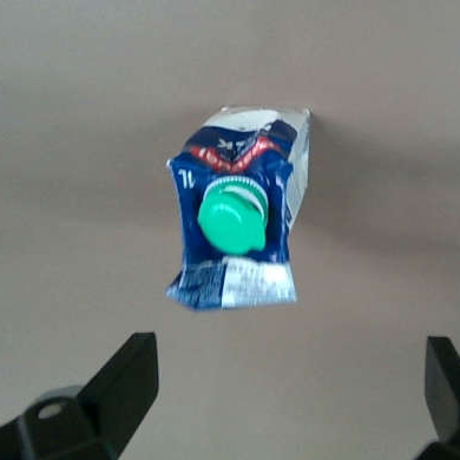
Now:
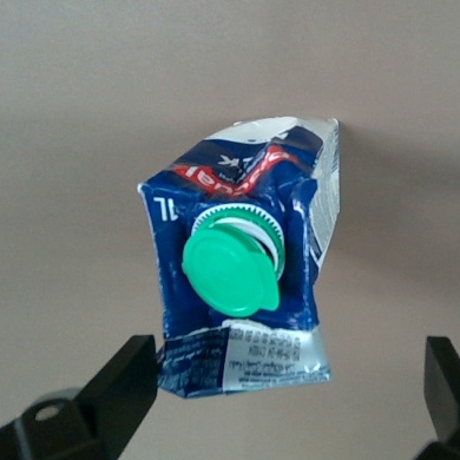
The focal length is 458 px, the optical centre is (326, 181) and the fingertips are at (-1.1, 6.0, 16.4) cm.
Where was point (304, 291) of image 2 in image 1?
[281, 239]
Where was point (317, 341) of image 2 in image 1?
[289, 273]
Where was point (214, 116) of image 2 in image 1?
[204, 102]
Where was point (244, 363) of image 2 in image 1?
[237, 288]
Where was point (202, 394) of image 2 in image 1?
[207, 308]
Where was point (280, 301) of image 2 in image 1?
[265, 243]
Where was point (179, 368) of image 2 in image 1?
[192, 289]
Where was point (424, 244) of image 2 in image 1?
[376, 217]
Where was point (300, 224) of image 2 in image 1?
[279, 194]
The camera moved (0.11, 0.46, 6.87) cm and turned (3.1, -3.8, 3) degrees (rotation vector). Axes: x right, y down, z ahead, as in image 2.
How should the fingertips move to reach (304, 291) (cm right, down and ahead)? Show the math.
Match in image 1: (281, 239)
Lens distortion: small
With the camera's turn undone = (281, 239) rotated by (-3.1, 3.8, -3) degrees = (315, 266)
Parallax in y = 266 - 291 = -25 px
Pixels from centre = 266 - 181 = 85 px
Depth = (focal length * move down - pixels from centre * move ahead) / parallax = (458 * 0.46 - 85 * 6.87) / (-25) = (210.68 - 583.95) / (-25) = -373.27 / (-25) = 14.9 cm
Right of the camera = (x - centre x) * depth / focal length = (304 - 326) * 14.9 / 458 = -0.7 cm
Down from the camera = (y - centre y) * depth / focal length = (291 - 181) * 14.9 / 458 = 3.6 cm
Offset = (right, down, depth) - fingertips = (-0.7, 3.6, 14.9) - (-1.1, 6.0, 16.4) = (0.4, -2.4, -1.5) cm
Is that point where the fingertips would close? no
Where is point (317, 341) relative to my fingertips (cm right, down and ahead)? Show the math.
Match in image 1: (289, 273)
Lens distortion: small
With the camera's turn undone = (289, 273) rotated by (-3.1, 3.8, -3) degrees = (325, 300)
Parallax in y = 300 - 341 = -41 px
Pixels from centre = 300 - 181 = 119 px
Depth = (focal length * move down - pixels from centre * move ahead) / parallax = (458 * 0.46 - 119 * 6.87) / (-41) = (210.68 - 817.53) / (-41) = -606.85 / (-41) = 14.8 cm
Right of the camera = (x - centre x) * depth / focal length = (317 - 326) * 14.8 / 458 = -0.3 cm
Down from the camera = (y - centre y) * depth / focal length = (341 - 181) * 14.8 / 458 = 5.2 cm
Offset = (right, down, depth) - fingertips = (-0.3, 5.2, 14.8) - (-1.1, 6.0, 16.4) = (0.8, -0.8, -1.6) cm
Is that point where the fingertips would close? yes
